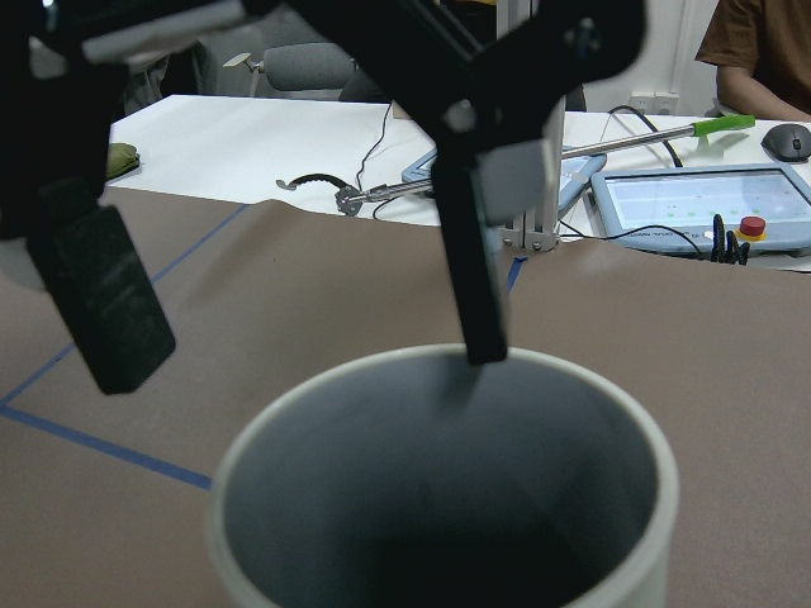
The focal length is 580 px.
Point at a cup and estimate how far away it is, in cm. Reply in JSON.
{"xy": [415, 478], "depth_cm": 17.9}
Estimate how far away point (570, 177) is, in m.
0.942
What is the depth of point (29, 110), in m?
0.159
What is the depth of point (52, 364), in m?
0.578
